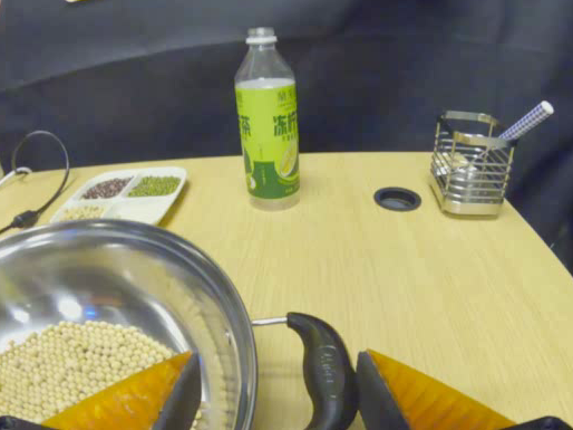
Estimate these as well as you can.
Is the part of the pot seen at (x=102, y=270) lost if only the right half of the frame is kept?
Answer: yes
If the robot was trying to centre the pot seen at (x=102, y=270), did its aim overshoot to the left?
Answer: no
